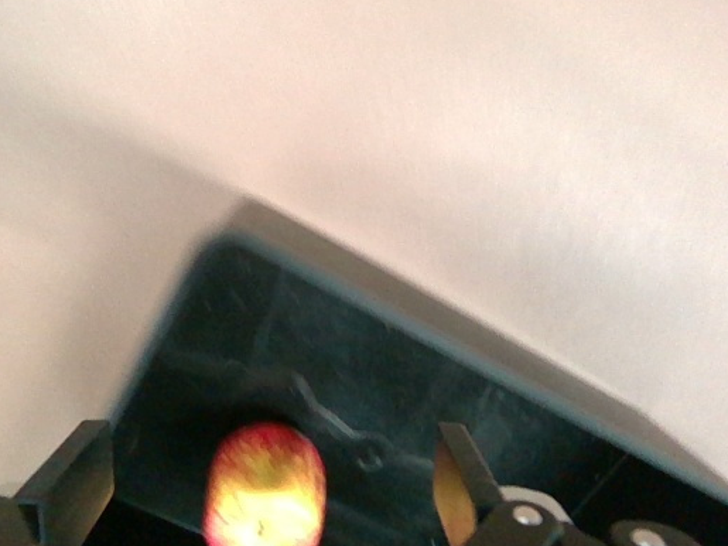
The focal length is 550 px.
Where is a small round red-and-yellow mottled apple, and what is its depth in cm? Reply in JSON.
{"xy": [263, 522], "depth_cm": 28.3}
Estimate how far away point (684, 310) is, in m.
0.324
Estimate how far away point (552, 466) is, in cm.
35.5
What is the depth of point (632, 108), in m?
0.287
